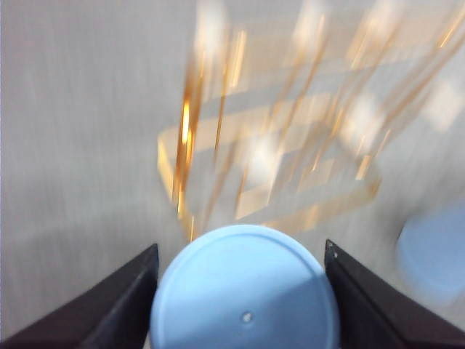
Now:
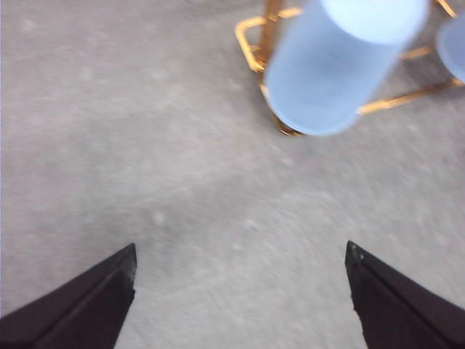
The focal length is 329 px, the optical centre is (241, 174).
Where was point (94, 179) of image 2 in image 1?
out of view
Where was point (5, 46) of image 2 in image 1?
out of view
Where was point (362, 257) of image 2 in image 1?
on the gripper
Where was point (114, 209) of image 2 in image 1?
out of view
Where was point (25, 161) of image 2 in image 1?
out of view
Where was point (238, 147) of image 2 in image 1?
hidden
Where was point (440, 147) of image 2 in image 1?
hidden
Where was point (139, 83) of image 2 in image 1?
[47, 217]
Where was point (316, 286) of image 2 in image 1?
out of view
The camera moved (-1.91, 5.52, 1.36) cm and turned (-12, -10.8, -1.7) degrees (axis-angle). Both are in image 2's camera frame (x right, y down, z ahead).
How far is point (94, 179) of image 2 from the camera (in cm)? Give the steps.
Same point in image 1: out of view, so can't triangulate
Estimated depth ≈ 28.8 cm
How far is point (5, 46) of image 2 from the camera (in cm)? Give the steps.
Same point in image 1: out of view, so can't triangulate
Estimated depth ≈ 32.2 cm
